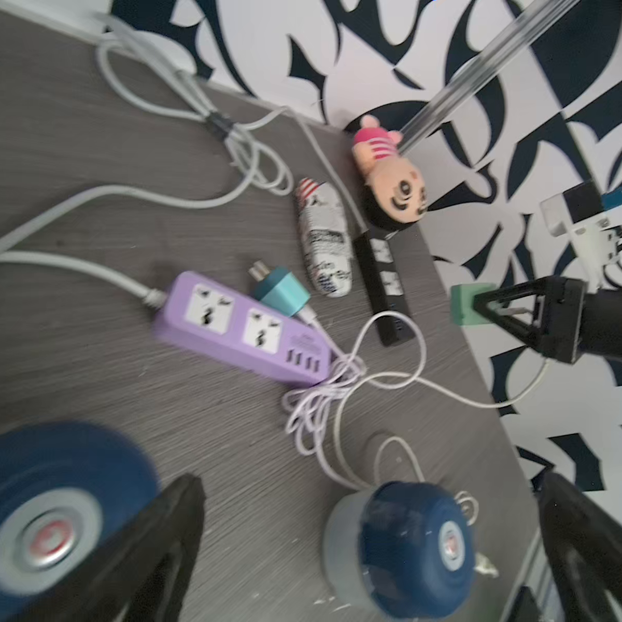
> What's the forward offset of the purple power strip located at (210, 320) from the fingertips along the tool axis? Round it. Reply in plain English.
The along-axis distance from the fingertips to the purple power strip works out to 19 centimetres.
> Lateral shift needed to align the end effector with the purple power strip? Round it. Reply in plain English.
The off-center distance of the purple power strip from the gripper centerline is 13 centimetres to the left.
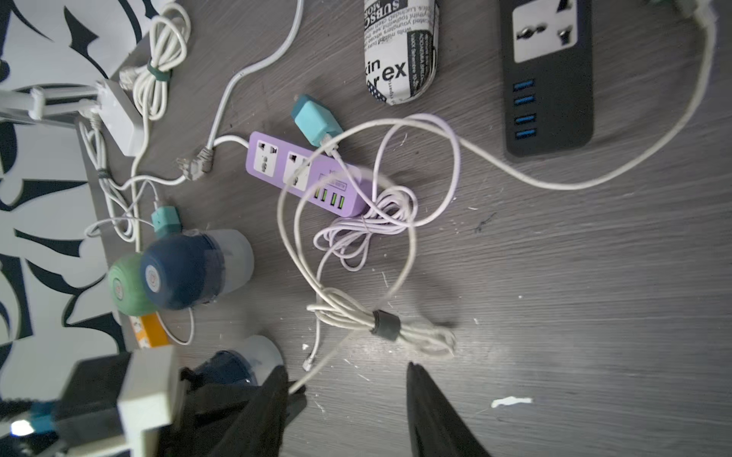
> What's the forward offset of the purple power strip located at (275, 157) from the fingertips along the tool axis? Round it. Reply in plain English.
The along-axis distance from the fingertips to the purple power strip located at (275, 157) works out to 24 centimetres.
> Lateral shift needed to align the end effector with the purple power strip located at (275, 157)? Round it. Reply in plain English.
The off-center distance of the purple power strip located at (275, 157) from the gripper centerline is 9 centimetres to the left.
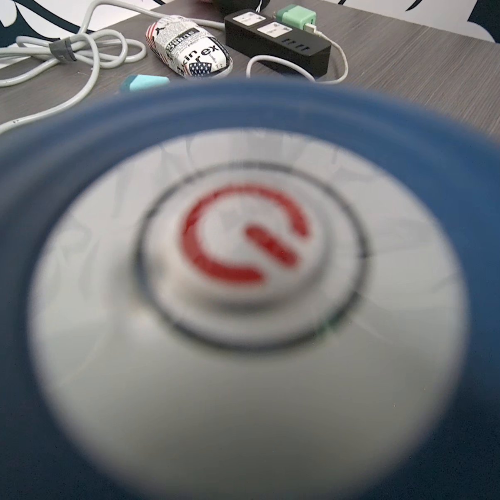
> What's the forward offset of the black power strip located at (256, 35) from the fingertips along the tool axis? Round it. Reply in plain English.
The along-axis distance from the fingertips to the black power strip works out to 37 centimetres.
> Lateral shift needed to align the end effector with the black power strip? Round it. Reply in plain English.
The off-center distance of the black power strip from the gripper centerline is 2 centimetres to the right.
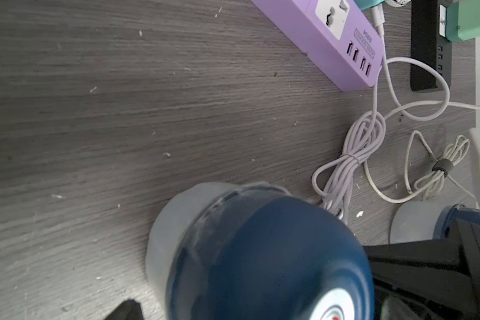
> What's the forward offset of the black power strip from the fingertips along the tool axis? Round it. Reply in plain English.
The along-axis distance from the fingertips to the black power strip works out to 33 centimetres.
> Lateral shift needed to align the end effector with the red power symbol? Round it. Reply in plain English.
The off-center distance of the red power symbol from the gripper centerline is 3 centimetres to the right.
